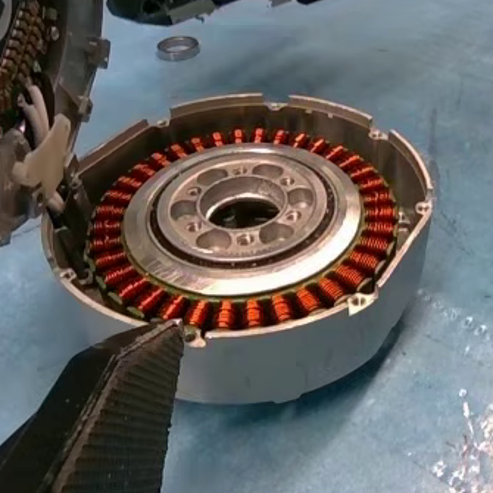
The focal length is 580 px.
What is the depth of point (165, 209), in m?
0.150
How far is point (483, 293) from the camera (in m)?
0.175
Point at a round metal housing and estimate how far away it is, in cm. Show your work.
Position in the image: (239, 233)
Opposite edges: (44, 248), (424, 248)
Span in pixels = 424 - 44 = 380 px
Real span ≈ 9.1 cm
Distance = focal length * real span / span in pixels = 580 * 9.1 / 380 = 13.9 cm
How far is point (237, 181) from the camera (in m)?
0.160
